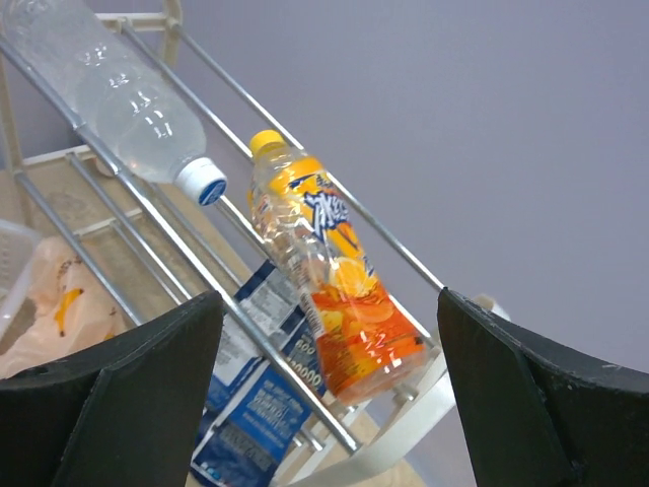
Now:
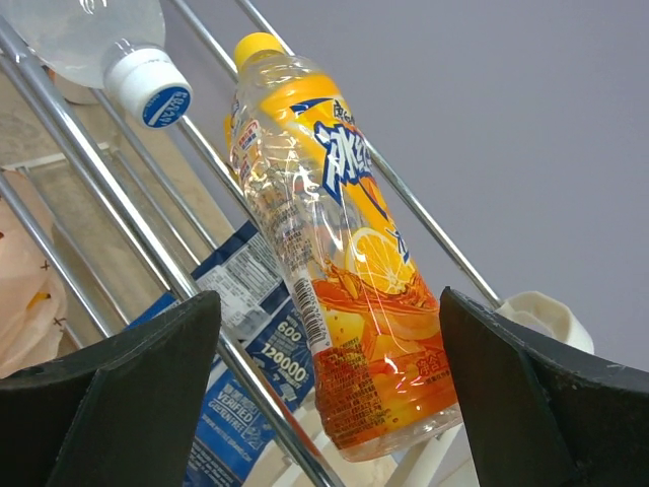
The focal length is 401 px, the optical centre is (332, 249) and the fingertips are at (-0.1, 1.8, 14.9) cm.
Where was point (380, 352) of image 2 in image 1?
[352, 331]
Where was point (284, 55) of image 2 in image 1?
[284, 147]
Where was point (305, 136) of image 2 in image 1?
[299, 202]
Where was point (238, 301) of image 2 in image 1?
[262, 326]
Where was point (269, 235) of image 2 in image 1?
[282, 268]
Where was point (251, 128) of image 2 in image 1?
[264, 200]
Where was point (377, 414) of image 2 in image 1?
[352, 368]
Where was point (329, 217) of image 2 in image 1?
[319, 252]
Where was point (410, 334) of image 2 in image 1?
[370, 319]
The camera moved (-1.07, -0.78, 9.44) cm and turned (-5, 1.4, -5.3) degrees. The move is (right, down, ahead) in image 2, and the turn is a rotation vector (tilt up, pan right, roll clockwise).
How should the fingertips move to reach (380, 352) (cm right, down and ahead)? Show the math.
Same point in image 1: (352, 331)
Lens distortion: small
Corrected for the turn = (352, 331) rotated by (5, -1.4, 5.3) degrees = (336, 296)
Parallax in y = 296 - 352 = -56 px
Pixels from centre = 296 - 249 = 47 px
Depth = (focal length * move down - pixels from centre * move ahead) / parallax = (401 * (-0.78) - 47 * 9.44) / (-56) = (-312.78 - 443.68) / (-56) = -756.46 / (-56) = 13.5 cm
Right of the camera = (x - centre x) * depth / focal length = (380 - 332) * 13.5 / 401 = 1.6 cm
Down from the camera = (y - centre y) * depth / focal length = (352 - 249) * 13.5 / 401 = 3.5 cm
From the fingertips = (right, down, depth) - fingertips = (1.6, 3.5, 13.5) - (-0.1, 1.8, 14.9) = (1.7, 1.7, -1.4) cm
Between the fingers? yes
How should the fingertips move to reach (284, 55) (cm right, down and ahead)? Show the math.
Same point in image 1: (284, 147)
Lens distortion: small
Corrected for the turn = (284, 147) rotated by (5, -1.4, 5.3) degrees = (284, 104)
Parallax in y = 104 - 55 = 49 px
Pixels from centre = 104 - 249 = -145 px
Depth = (focal length * move down - pixels from centre * move ahead) / parallax = (401 * (-0.78) - (-145) * 9.44) / 49 = (-312.78 - (-1368.8)) / 49 = 1056.02 / 49 = 21.6 cm
Right of the camera: about -2.6 cm
Down from the camera: about -10.6 cm
From the fingertips = (right, down, depth) - fingertips = (-2.6, -10.6, 21.6) - (-0.1, 1.8, 14.9) = (-2.5, -12.4, 6.7) cm
Between the fingers? no
